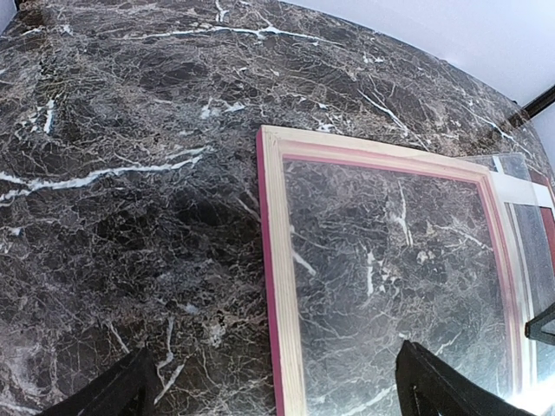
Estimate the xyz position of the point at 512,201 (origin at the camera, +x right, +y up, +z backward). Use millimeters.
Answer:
(383, 12, -360)

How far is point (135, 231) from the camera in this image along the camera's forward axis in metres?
0.201

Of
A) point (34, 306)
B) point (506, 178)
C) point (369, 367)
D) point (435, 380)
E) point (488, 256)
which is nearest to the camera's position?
point (435, 380)

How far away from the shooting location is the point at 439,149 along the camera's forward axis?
0.342 m

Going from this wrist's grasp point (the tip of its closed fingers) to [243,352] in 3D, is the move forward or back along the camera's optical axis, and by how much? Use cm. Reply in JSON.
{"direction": "forward", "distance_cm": 10.1}

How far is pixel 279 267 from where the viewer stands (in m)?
0.217

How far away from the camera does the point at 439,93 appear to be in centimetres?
40.1

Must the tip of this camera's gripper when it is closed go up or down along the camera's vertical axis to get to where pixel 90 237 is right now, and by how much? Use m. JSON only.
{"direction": "up", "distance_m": 0.034}

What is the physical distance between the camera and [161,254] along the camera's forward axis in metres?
0.202

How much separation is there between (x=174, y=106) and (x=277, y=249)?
155mm

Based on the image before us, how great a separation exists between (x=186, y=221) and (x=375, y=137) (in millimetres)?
219

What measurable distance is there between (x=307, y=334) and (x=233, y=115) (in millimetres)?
198

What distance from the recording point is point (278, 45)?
31.9cm

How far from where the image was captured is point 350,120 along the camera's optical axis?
1.001 ft

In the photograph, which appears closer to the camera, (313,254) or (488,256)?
(313,254)

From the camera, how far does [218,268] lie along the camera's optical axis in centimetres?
21.0

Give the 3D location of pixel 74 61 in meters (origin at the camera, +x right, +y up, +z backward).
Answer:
(-0.202, 0.152, -0.234)

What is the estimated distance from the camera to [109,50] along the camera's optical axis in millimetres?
250

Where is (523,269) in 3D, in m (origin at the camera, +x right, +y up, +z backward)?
(0.368, -0.088, -0.316)

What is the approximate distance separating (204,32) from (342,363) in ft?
1.180

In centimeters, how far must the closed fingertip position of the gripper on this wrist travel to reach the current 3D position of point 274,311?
11.3

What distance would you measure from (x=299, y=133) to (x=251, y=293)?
0.137 meters

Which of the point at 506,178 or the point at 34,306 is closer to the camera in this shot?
the point at 34,306

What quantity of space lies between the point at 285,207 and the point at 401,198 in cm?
13.7

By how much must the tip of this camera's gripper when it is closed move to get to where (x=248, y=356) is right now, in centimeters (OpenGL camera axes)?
(-1.8, -5.1, -10.1)

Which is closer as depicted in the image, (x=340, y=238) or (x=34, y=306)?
(x=34, y=306)

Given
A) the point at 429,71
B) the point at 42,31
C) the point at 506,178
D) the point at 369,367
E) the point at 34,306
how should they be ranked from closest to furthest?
the point at 34,306
the point at 369,367
the point at 42,31
the point at 506,178
the point at 429,71
